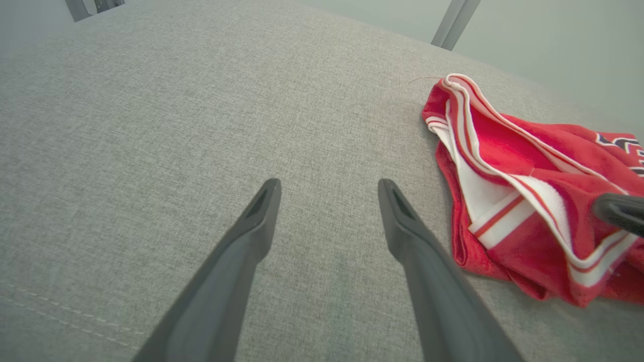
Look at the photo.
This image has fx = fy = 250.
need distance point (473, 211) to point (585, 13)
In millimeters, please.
approx 816 mm
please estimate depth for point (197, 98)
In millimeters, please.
Close to 188 mm.
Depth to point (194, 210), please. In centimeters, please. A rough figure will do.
Looks like 14 cm.
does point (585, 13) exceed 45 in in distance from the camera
no
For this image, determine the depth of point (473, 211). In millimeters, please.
155 mm from the camera.
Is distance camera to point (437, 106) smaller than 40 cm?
yes
